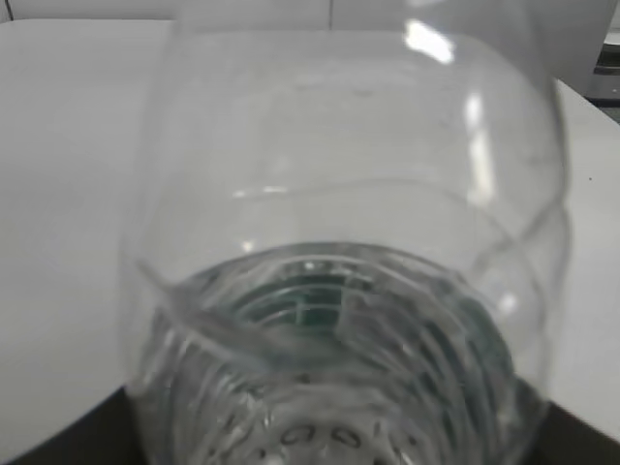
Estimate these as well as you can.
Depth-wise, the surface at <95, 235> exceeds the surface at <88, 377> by 66 millimetres.
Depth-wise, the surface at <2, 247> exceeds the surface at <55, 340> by 47 millimetres.
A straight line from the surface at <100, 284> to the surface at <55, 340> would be 32 millimetres long.
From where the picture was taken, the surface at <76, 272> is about 225 millimetres away.
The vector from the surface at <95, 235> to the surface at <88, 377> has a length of 88 millimetres.
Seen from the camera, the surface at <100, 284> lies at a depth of 219 millimetres.
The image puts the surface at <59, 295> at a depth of 214 millimetres.
